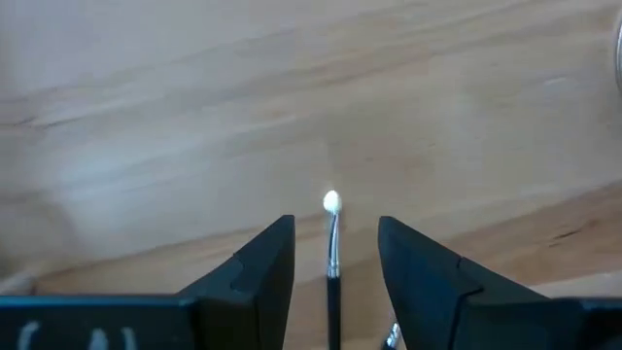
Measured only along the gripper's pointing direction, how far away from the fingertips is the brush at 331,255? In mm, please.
26 mm
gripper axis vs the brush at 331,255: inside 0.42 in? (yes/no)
no
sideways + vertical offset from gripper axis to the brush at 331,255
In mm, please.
2 mm left / 26 mm down
